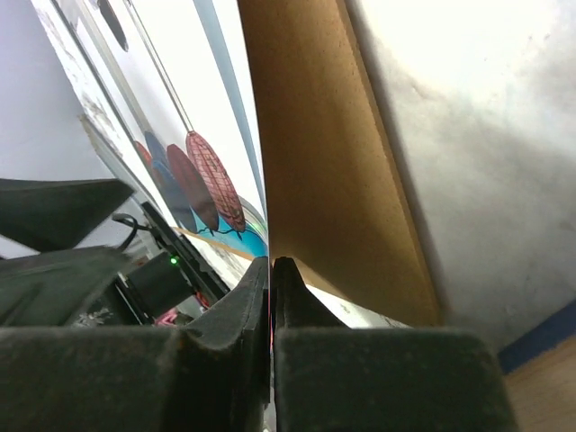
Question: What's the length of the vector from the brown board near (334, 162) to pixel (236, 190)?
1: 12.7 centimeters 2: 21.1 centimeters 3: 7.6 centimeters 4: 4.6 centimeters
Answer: 3

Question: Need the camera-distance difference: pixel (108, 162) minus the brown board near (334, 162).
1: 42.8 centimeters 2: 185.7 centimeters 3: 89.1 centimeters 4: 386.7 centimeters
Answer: 1

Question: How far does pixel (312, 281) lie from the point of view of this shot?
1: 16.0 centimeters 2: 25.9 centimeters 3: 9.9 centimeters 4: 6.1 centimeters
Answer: 1

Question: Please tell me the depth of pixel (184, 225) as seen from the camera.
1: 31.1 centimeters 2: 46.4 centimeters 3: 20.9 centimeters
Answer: 1

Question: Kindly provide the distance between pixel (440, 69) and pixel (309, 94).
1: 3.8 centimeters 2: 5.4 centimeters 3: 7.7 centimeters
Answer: 1

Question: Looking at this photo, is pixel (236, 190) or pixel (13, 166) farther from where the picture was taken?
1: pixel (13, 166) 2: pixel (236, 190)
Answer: 1

